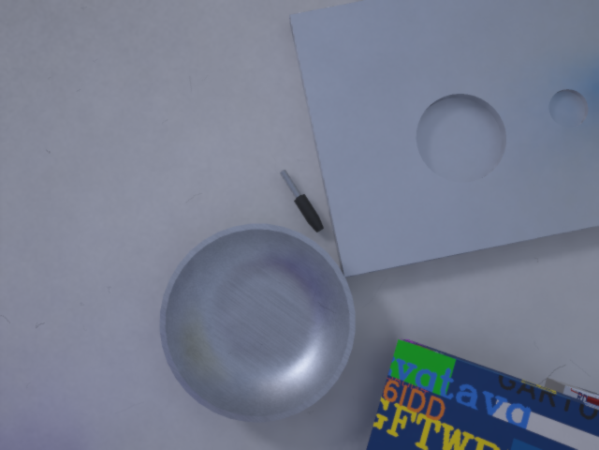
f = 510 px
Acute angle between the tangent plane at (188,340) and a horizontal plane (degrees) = 44
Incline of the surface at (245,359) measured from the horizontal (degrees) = 1
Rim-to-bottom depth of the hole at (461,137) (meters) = 0.007
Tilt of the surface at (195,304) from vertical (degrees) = 52
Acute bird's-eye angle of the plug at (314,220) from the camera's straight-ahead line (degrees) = 31
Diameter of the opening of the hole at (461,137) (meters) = 0.050
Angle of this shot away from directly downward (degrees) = 5
